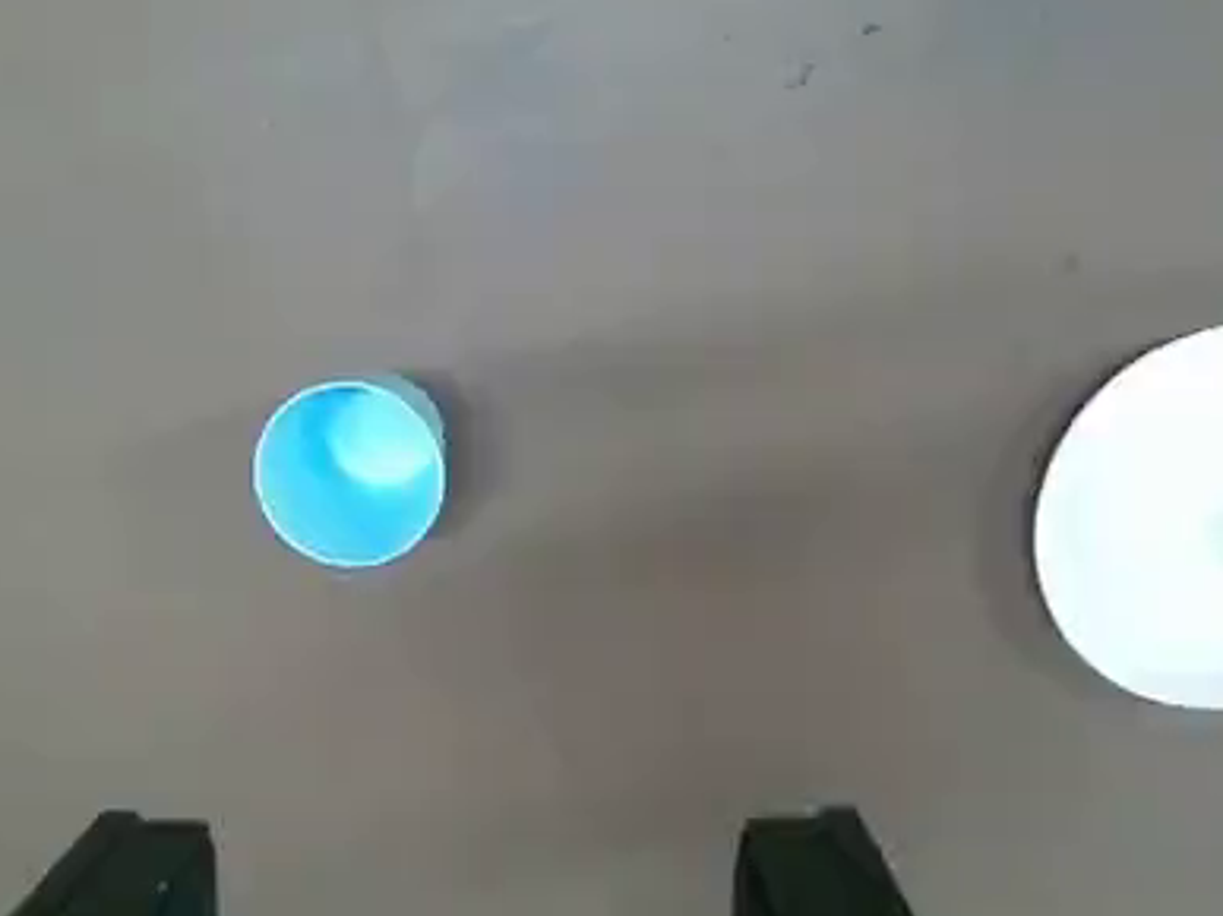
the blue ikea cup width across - 8.7 centimeters
